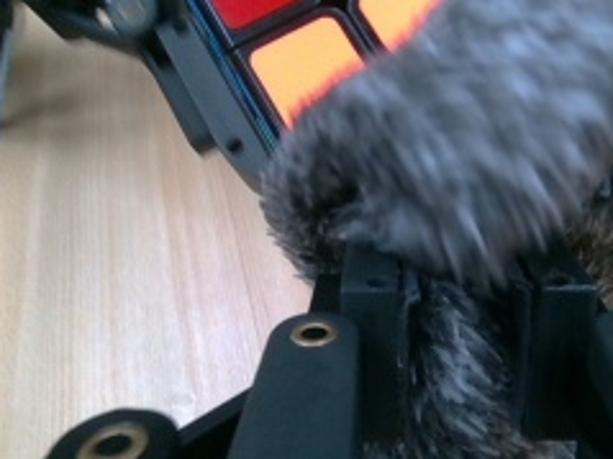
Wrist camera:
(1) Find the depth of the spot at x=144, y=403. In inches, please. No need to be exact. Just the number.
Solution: 8
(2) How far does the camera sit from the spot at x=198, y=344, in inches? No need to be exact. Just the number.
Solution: 9
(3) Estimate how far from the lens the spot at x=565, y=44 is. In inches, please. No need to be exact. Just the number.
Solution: 3
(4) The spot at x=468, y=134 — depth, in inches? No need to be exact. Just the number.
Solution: 3
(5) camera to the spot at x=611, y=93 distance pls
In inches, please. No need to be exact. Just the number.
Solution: 3
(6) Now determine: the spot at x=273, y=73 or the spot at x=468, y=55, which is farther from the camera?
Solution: spot at x=273, y=73
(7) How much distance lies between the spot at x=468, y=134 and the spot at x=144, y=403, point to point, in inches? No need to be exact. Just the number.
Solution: 7
